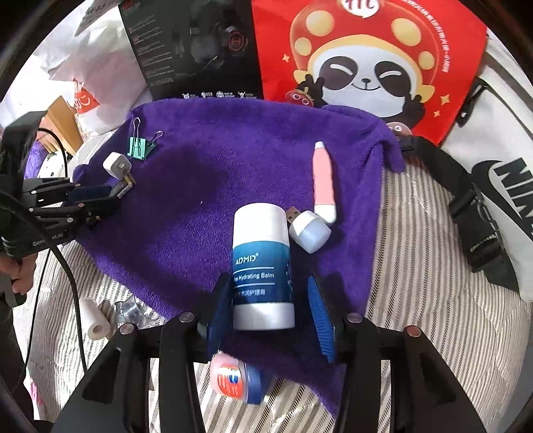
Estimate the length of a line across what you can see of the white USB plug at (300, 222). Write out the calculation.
True span ≈ 3.6 cm
Edge pixels: (287, 209), (323, 245)
Apparent span = √((323 - 287)² + (245 - 209)²) = 51 px
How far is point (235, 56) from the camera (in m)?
0.180
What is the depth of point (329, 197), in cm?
15.2
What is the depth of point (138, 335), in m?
0.062
